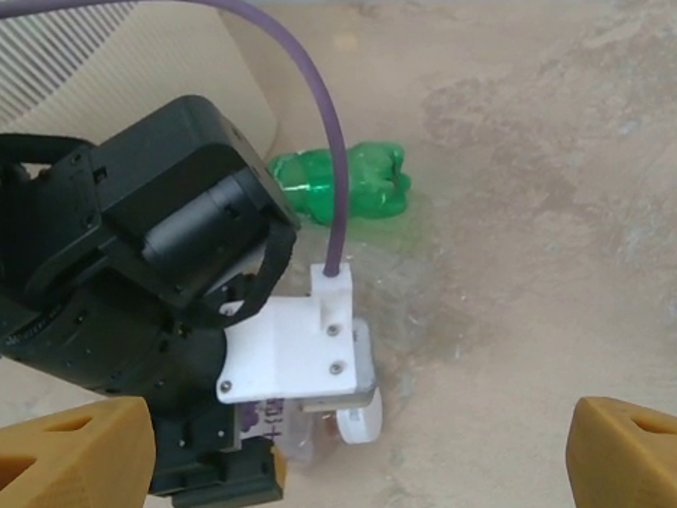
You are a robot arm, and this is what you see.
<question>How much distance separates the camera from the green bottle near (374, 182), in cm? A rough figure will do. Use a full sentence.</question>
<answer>Seen from the camera, the green bottle near (374, 182) lies at a depth of 43 centimetres.</answer>
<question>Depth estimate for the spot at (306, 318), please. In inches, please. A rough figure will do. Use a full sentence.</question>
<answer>The distance from the camera to the spot at (306, 318) is 11 inches.</answer>
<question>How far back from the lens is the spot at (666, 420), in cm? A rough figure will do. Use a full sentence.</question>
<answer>The z-distance from the camera to the spot at (666, 420) is 8 centimetres.</answer>
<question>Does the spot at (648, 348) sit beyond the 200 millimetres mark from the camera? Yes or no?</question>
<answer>yes</answer>
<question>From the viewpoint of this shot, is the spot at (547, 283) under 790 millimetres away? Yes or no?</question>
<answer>yes</answer>
